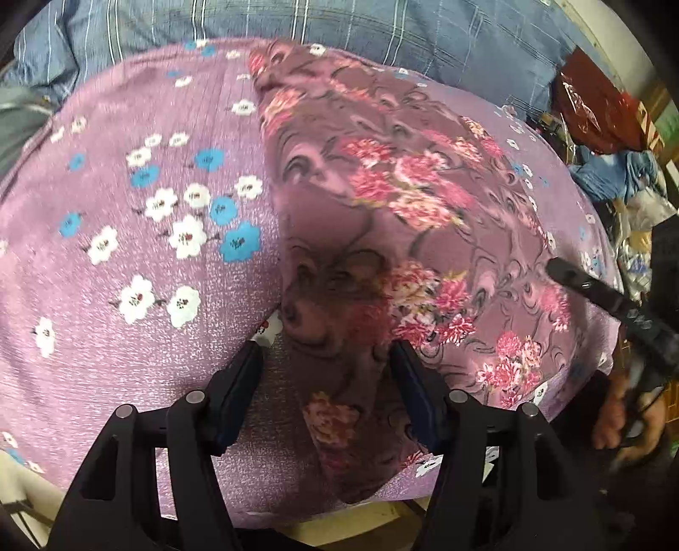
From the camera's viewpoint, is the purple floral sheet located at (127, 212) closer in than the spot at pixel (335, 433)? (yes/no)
No
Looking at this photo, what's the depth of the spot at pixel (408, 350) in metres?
0.102 m
